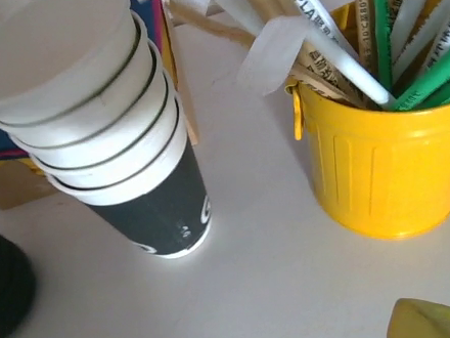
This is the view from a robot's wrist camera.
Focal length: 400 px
What translation, sideways and vertical only, points the jaws at the uppermost cup, in millimetres?
=> 71 to the left and 34 up
What distance along the pointing axis separates the jaws from the uppermost cup, in millimetres? Leave out the unit.
=> 122
